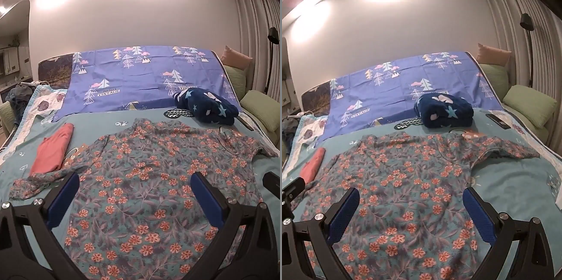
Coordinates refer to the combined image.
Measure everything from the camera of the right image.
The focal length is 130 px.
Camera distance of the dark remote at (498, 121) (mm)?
Around 614 millimetres.

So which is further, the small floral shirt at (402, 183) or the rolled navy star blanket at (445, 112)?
The rolled navy star blanket, by depth.

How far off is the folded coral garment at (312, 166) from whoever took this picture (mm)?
Close to 452 millimetres.

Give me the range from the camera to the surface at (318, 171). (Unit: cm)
Approximately 46.1 centimetres.

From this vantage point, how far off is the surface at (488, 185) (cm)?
That's 24.6 centimetres.

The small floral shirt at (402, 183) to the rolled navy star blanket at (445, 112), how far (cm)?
Best guess: 29.7 centimetres.

